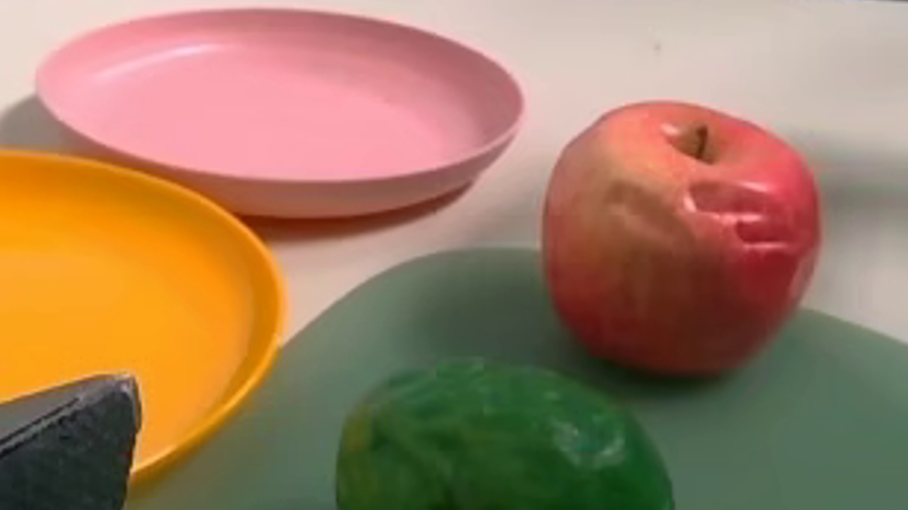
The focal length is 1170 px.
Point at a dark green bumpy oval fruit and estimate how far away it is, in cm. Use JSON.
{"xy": [505, 493], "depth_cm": 21.2}
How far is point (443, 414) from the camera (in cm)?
22.0
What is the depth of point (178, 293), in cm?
34.1
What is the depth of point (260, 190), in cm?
38.6
